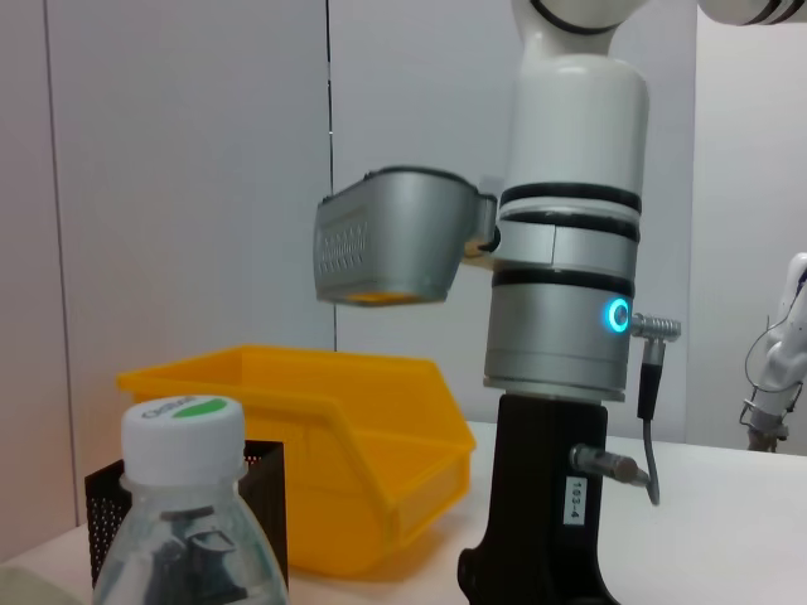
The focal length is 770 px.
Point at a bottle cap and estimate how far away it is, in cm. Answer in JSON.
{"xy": [180, 440], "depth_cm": 20.4}
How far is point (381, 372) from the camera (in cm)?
59.2
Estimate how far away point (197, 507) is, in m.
0.208
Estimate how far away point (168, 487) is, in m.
0.205
